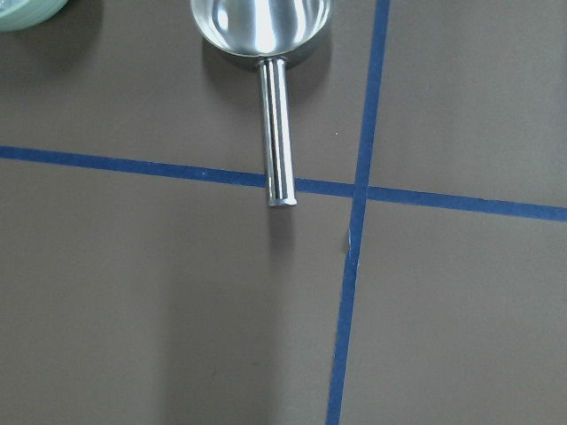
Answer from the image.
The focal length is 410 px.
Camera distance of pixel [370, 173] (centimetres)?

Roughly 30.2 centimeters

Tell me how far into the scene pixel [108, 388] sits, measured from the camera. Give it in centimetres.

Roughly 31.9 centimeters

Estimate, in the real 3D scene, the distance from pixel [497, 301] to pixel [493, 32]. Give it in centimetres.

Roughly 19.5 centimeters

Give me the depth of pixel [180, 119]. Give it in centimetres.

Roughly 31.2 centimeters

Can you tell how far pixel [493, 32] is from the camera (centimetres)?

Roughly 29.5 centimeters

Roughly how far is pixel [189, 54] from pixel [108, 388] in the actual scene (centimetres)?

Roughly 26.5 centimeters

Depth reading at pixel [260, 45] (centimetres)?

Roughly 29.0 centimeters

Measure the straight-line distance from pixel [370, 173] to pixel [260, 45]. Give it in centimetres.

Roughly 12.1 centimeters

